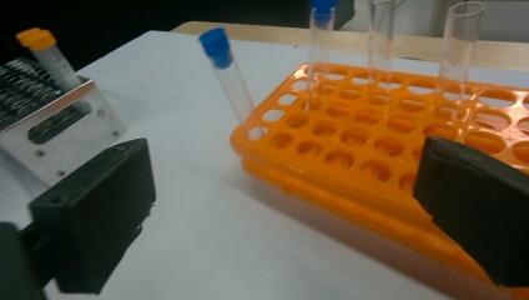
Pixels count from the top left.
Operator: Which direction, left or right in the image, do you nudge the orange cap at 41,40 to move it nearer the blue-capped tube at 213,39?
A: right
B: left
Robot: A: right
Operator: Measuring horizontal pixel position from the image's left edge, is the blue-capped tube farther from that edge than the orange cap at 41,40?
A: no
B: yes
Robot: B: yes
